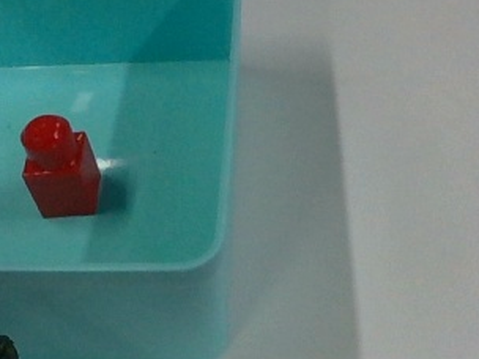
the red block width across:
3.8 centimeters
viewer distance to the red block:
33.2 centimeters
